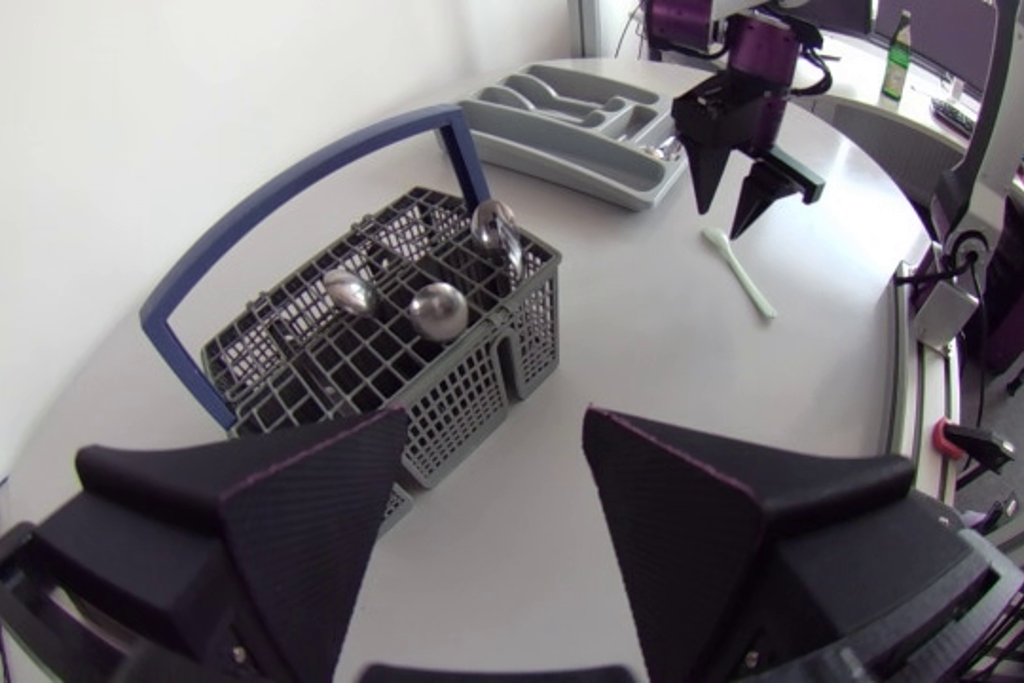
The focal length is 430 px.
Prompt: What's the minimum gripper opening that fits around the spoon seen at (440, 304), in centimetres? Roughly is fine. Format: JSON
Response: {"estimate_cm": 3}

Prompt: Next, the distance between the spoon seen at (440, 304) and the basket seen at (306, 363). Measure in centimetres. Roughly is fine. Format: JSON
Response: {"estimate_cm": 10}

